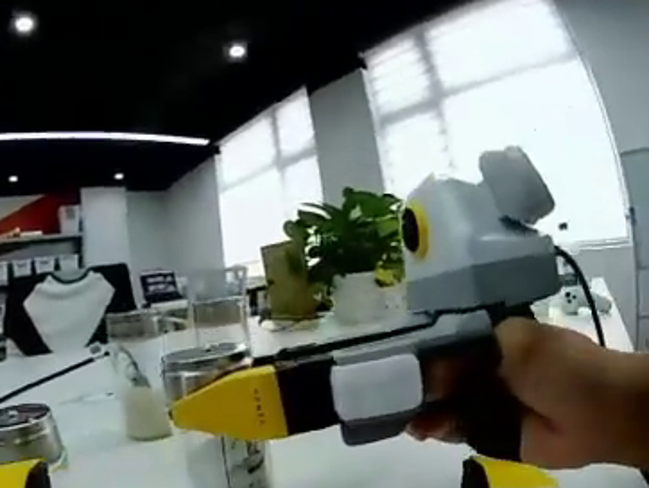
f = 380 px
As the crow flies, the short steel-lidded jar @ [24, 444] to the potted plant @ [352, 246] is 91.6 cm.
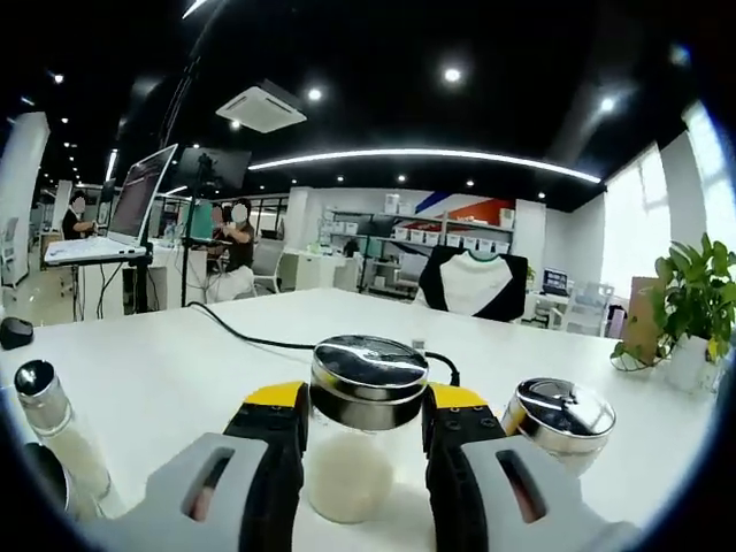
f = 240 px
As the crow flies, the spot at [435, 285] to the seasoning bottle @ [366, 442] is 87.5 cm.
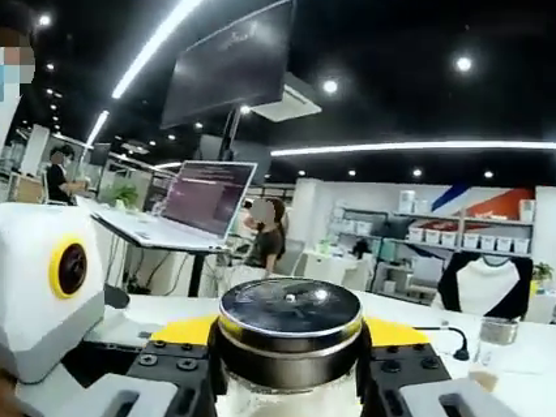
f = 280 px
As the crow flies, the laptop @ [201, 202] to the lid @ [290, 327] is 76.1 cm.
